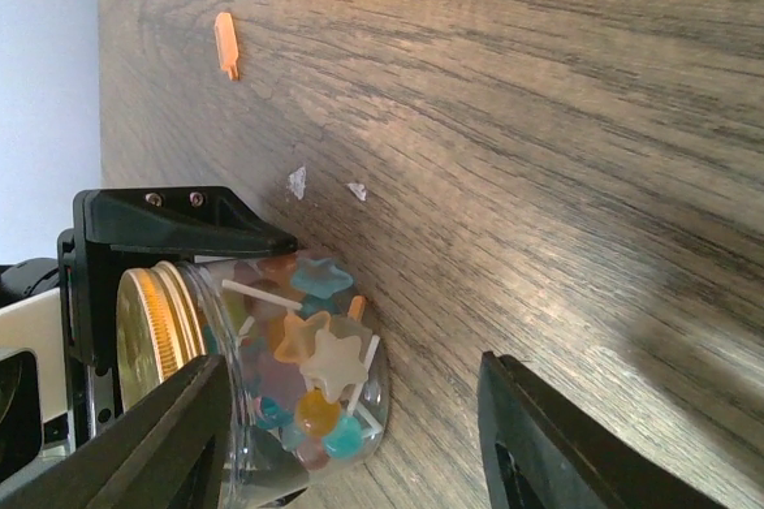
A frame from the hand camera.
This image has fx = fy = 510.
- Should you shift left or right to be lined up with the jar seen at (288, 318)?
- Left.
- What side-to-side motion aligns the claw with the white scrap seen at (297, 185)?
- Left: 0.9 inches.
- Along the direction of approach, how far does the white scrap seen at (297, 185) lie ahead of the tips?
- ~4.6 inches.
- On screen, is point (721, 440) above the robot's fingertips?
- No.
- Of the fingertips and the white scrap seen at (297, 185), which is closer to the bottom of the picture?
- The fingertips.
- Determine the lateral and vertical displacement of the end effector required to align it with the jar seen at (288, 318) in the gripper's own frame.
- Left: 0.8 inches; down: 1.0 inches.
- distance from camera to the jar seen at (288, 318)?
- ~6.0 inches.
